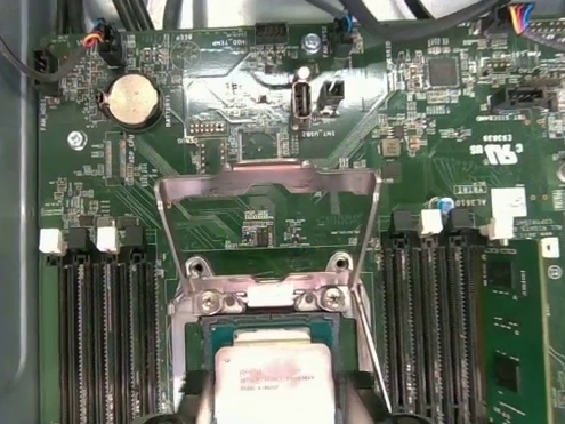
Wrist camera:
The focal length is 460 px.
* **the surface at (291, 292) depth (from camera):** 170 mm
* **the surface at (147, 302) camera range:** 170 mm
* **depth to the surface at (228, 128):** 178 mm
